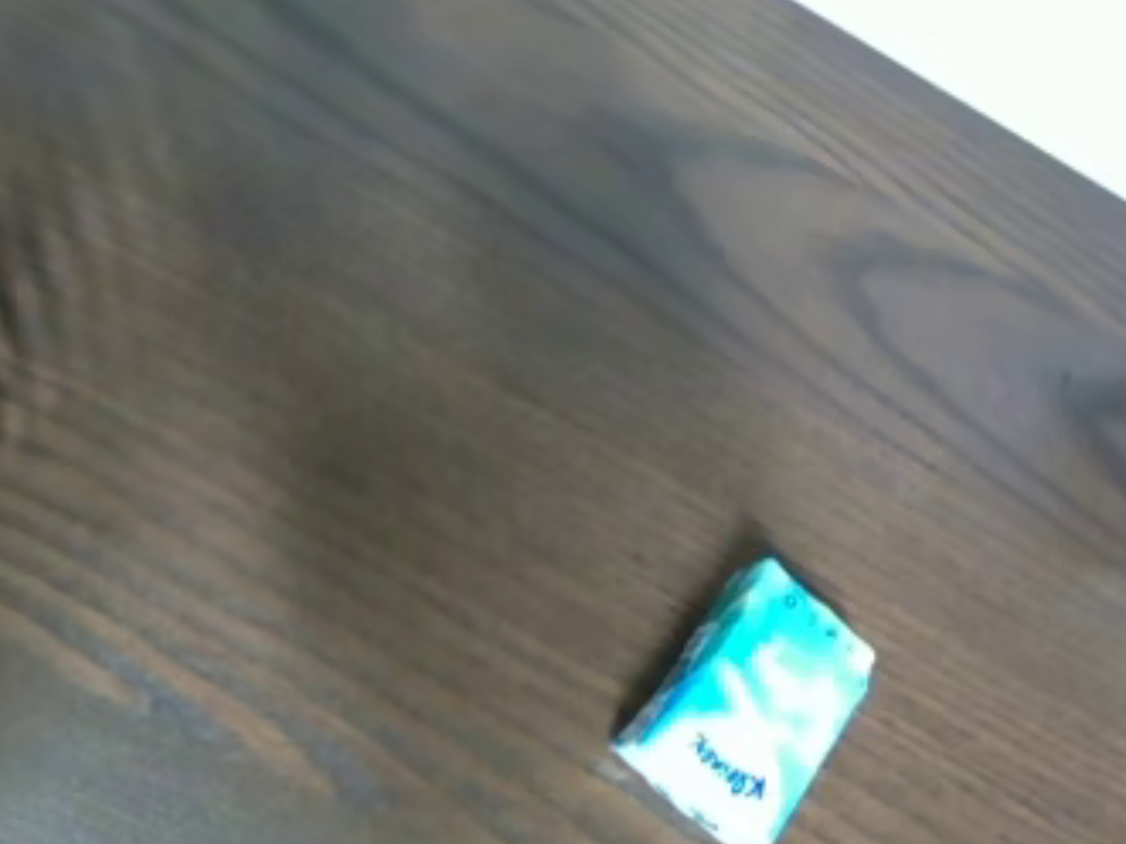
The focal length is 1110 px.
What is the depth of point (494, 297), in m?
0.376
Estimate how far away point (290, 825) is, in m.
0.320
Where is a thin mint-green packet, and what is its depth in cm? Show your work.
Pixel: (736, 726)
Edges: (680, 813), (826, 607)
Span in pixels = √((826 − 680)² + (813 − 607)²) = 252 px
True span ≈ 7.7 cm
Depth = focal length × true span ÷ span in pixels = 1110 × 7.7 ÷ 252 = 33.9 cm
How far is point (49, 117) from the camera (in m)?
0.351
